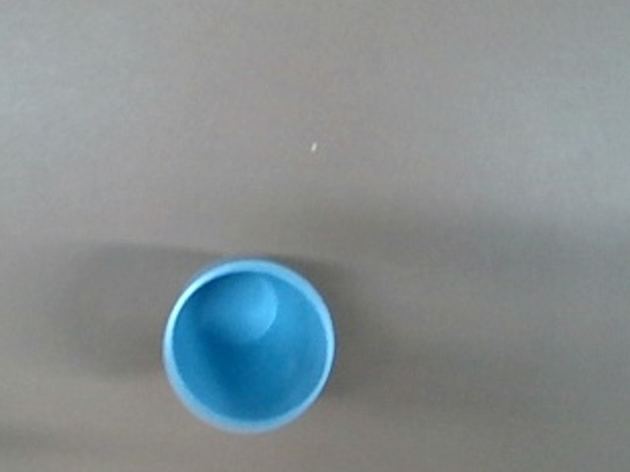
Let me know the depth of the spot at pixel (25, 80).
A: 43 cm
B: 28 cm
A
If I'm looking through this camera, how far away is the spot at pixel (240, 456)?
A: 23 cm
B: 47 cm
B
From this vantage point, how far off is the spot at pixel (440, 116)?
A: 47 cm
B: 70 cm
A
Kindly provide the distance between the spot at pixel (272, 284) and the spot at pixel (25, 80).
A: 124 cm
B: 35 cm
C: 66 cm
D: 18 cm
D
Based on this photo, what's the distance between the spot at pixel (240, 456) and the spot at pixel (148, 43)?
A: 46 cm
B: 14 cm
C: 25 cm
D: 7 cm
C
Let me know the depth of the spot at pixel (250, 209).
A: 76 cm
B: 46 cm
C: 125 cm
B
